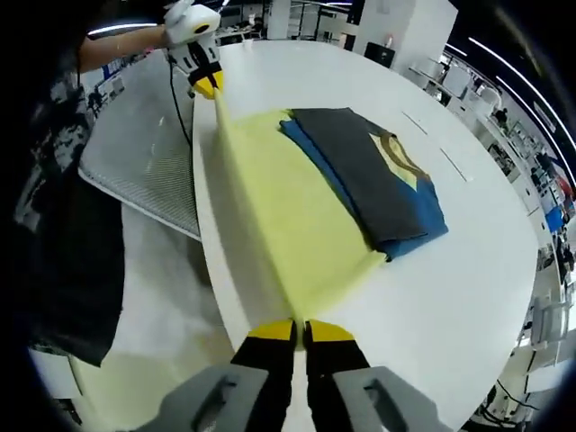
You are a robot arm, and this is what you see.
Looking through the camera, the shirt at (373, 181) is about 26.1cm away.
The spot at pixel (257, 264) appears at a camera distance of 19.8cm.
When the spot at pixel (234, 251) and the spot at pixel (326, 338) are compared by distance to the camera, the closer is the spot at pixel (326, 338).
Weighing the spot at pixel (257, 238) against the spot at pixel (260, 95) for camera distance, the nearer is the spot at pixel (257, 238).
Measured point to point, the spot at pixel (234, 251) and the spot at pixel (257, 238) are 7.4cm apart.
